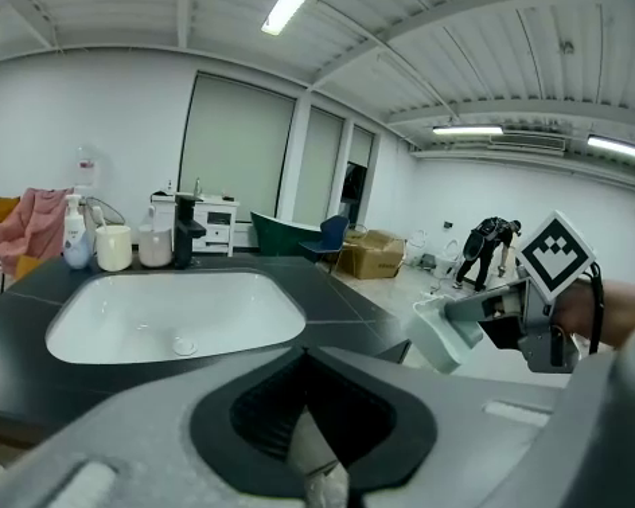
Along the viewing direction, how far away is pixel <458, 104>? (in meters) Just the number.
2.37
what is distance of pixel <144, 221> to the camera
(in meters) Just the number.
2.12
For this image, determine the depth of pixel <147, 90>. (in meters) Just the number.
1.65
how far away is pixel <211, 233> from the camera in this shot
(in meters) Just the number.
2.28
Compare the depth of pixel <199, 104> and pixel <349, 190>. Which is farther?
pixel <349, 190>
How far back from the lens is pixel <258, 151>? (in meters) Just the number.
2.87
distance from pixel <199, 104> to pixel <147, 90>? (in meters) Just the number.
0.74
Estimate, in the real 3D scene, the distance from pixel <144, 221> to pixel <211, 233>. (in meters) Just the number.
1.00
